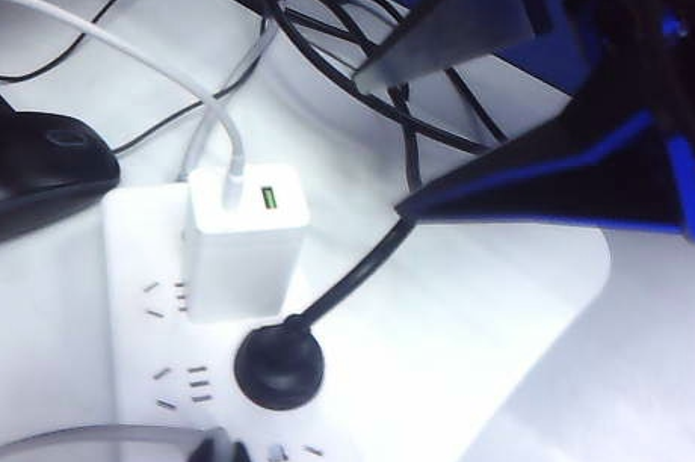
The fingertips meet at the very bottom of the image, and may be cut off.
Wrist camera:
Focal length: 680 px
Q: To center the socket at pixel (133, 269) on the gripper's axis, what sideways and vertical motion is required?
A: left by 6.5 centimeters, then down by 11.1 centimeters
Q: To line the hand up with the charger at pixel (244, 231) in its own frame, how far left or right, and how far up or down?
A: left by 0.9 centimeters, then down by 6.3 centimeters
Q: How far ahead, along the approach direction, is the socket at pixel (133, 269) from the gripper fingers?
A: 19.2 centimeters
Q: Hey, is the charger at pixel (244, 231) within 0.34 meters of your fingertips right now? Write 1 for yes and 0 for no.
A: 1
